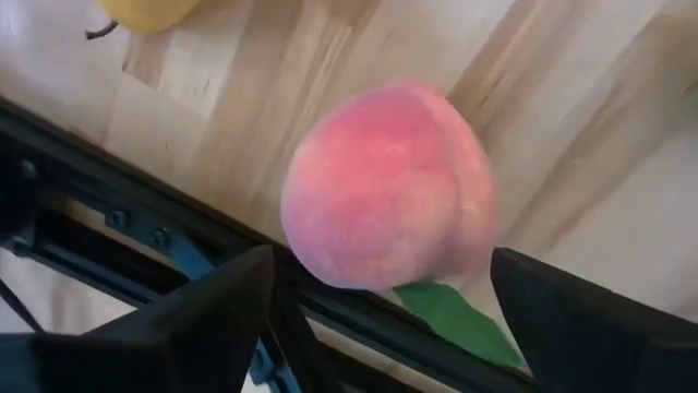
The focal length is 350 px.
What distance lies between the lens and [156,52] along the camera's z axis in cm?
16.4

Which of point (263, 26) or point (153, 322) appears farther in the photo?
point (263, 26)

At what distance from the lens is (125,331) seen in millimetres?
57

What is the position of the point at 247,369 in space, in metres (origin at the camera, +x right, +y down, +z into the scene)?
(-0.026, 0.042, 0.087)

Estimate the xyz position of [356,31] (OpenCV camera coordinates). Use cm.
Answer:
(0.2, -7.5, 15.6)

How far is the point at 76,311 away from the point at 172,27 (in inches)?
7.91

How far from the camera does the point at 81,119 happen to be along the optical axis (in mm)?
179

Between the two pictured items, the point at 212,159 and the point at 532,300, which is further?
the point at 212,159

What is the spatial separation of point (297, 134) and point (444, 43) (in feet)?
0.266

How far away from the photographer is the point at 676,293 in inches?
8.09

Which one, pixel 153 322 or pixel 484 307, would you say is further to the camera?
pixel 484 307

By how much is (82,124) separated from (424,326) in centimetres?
21.6

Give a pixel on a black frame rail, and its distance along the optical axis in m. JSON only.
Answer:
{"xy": [132, 207], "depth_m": 0.169}

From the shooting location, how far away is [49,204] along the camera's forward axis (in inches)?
7.44

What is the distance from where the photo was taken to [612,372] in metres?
0.063

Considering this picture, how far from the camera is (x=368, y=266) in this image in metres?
0.134

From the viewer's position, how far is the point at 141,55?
0.165 meters

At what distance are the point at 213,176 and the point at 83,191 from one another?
0.060 metres
